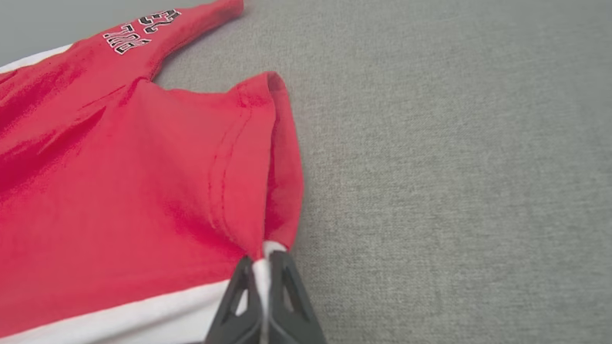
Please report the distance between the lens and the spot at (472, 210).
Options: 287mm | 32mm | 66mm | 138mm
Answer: 138mm
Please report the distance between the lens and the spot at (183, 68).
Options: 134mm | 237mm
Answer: 237mm
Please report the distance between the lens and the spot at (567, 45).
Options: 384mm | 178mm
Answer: 178mm
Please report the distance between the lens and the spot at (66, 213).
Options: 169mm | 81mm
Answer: 169mm
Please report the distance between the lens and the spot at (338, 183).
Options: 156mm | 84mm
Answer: 156mm
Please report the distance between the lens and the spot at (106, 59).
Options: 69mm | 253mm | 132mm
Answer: 253mm
